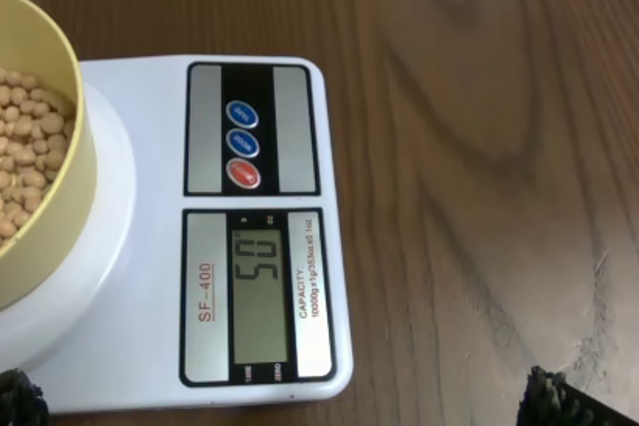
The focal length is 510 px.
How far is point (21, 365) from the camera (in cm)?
16.8
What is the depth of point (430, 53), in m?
0.258
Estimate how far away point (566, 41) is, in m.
0.260
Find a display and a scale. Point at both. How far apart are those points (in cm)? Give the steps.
Display: pixel (259, 344), depth ≈ 18.4 cm
Scale: pixel (186, 312), depth ≈ 18.6 cm
Difference across the image ≈ 2.9 cm
Depth difference = 18.6 - 18.4 = 0.2 cm
Total distance = √(difference across the image² + depth difference²) = √(2.9² + 0.2²) = 2.9 cm
